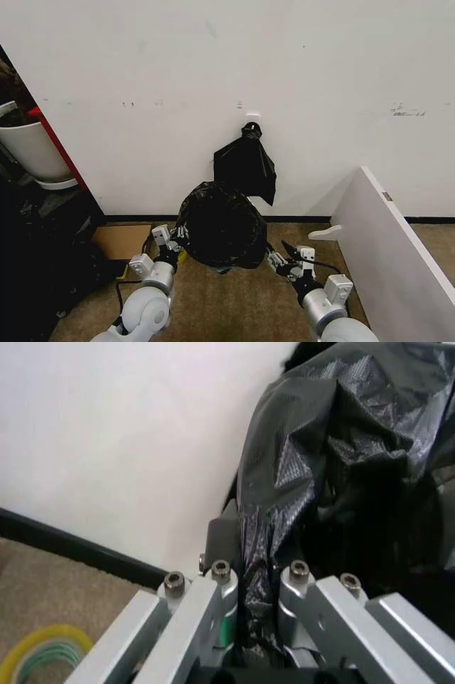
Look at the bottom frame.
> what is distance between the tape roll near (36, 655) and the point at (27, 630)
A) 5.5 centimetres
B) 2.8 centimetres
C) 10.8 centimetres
A
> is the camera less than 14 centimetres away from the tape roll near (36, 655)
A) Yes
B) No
B
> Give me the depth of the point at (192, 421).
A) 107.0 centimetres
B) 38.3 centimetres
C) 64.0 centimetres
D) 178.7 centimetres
B
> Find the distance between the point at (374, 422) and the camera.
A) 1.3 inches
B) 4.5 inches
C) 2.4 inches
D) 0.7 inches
B
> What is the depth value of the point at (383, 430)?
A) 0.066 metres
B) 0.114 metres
B
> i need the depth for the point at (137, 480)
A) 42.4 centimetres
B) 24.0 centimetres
A
